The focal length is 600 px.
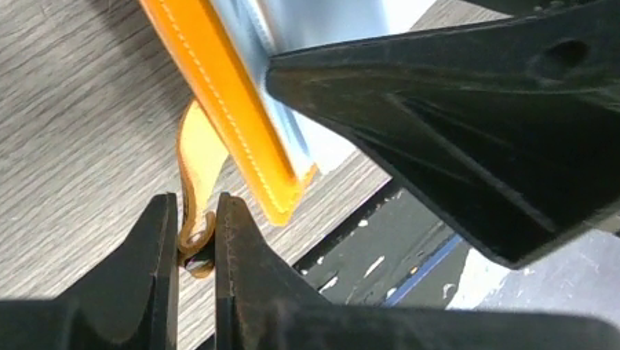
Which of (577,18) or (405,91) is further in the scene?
(405,91)

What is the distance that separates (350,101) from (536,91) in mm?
48

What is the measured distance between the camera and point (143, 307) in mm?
77

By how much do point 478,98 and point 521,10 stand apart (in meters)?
0.074

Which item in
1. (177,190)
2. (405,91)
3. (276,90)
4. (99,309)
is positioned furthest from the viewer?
(177,190)

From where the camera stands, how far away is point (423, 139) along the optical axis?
5.94 inches

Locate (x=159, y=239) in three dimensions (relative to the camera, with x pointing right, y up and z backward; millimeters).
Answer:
(-28, -12, -108)

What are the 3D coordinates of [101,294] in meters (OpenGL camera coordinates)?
(-0.029, -0.017, -0.081)

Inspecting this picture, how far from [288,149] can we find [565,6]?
0.295 ft

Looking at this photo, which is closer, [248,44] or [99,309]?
[99,309]

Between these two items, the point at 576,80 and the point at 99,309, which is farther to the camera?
the point at 576,80

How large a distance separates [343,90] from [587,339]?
0.375 ft

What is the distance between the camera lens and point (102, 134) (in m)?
0.177

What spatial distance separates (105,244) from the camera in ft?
0.632

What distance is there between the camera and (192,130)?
153mm

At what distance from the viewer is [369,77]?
0.456ft

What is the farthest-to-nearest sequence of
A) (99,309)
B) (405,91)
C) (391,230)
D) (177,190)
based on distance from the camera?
(391,230)
(177,190)
(405,91)
(99,309)

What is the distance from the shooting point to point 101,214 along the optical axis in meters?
0.187

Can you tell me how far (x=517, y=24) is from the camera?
0.120 m

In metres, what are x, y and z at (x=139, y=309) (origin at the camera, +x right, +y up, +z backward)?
(-0.022, -0.018, -0.076)

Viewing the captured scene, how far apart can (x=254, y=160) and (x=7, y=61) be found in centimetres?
7.3

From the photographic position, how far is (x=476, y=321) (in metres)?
0.036
